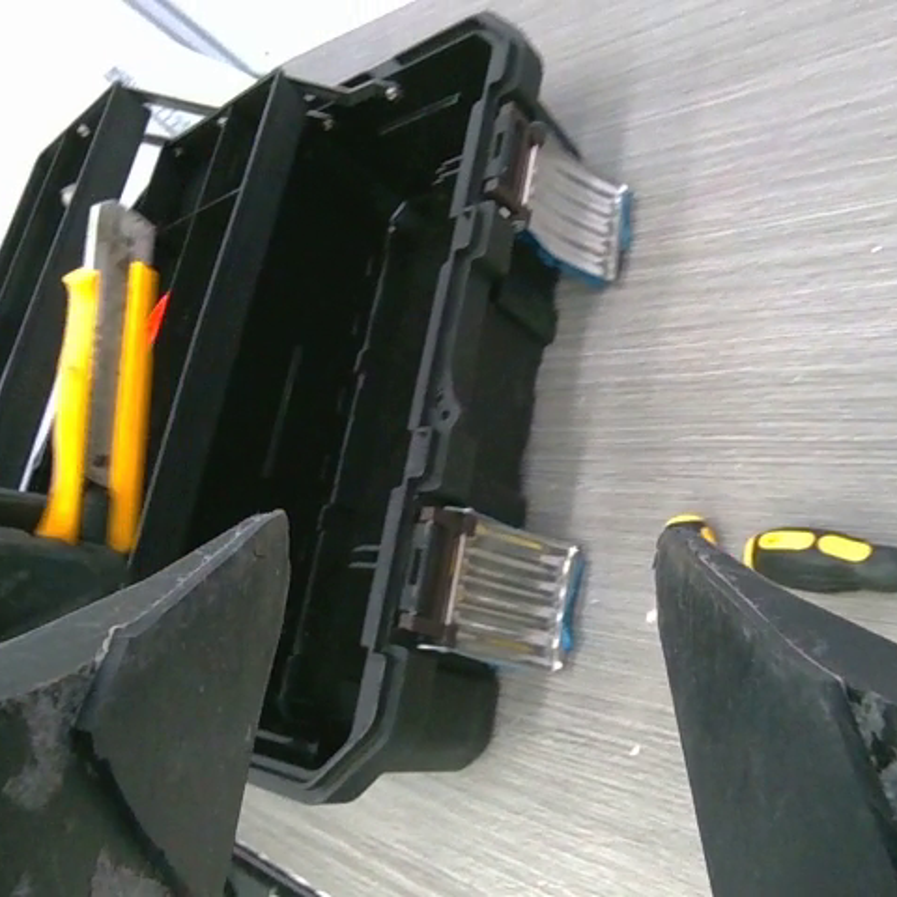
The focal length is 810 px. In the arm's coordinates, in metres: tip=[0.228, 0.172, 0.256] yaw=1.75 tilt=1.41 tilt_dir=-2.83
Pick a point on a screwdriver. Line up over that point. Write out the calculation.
Screwdriver: pixel (825, 561)
Where the gripper would land: (867, 716)
Error right in the image ~ 0.003 m
Error up in the image ~ 0.056 m
Image right, in the arm's axes = (cos(yaw), sin(yaw)) = (cos(1.75), sin(1.75)) = (-0.178, 0.984)
Image up, in the arm's axes = (-sin(yaw), cos(yaw)) = (-0.984, -0.178)
Move = error right * image right + error up * image up = 0.003 * (-0.178, 0.984) + 0.056 * (-0.984, -0.178) = (-0.056, -0.007) m
New position = tip + move = (0.228, 0.172) + (-0.056, -0.007) = (0.172, 0.165) m
Length of the move = sqrt((-0.056)**2 + (-0.007)**2) = 0.056 m
Lined up already (within 0.02 m)? 0.056 >= 0.02, so no
